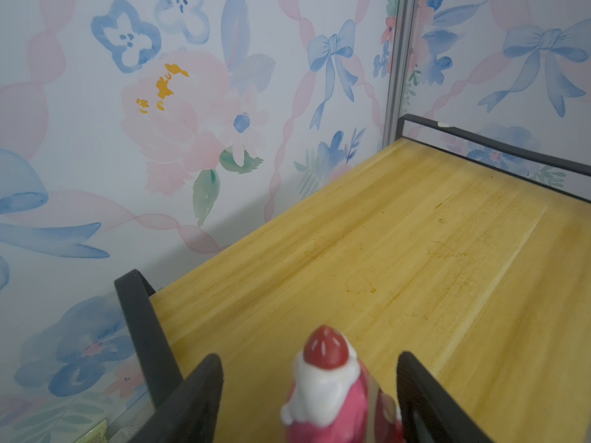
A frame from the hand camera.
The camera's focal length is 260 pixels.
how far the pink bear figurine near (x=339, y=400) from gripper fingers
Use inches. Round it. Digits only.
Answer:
1
